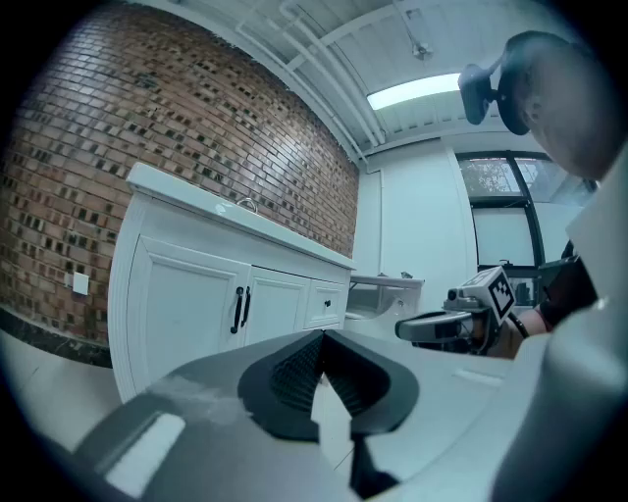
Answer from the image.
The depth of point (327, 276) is 71.7 centimeters.
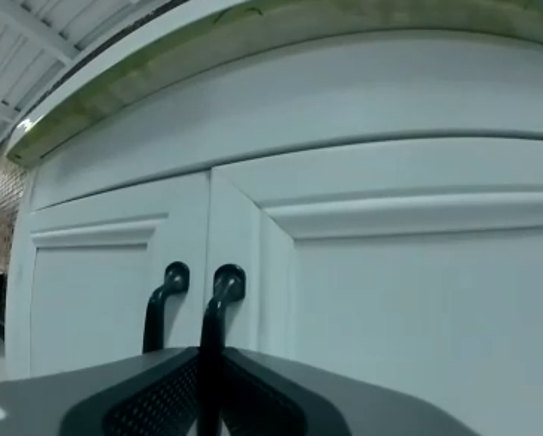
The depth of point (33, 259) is 16.5 centimeters.
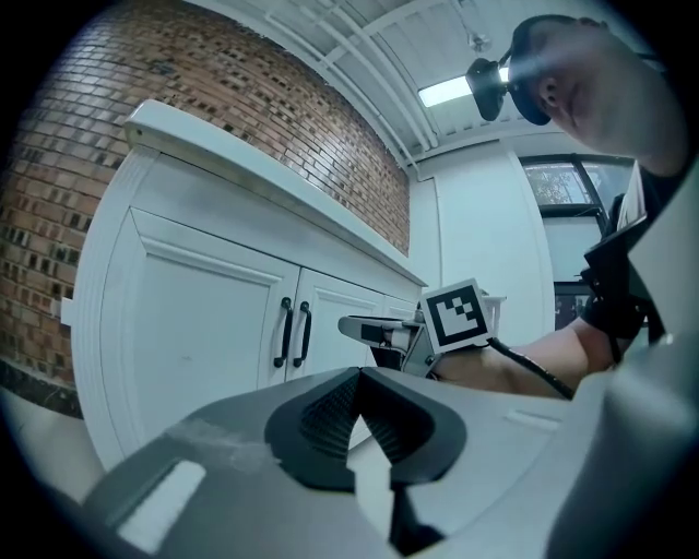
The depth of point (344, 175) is 105.9 centimeters.
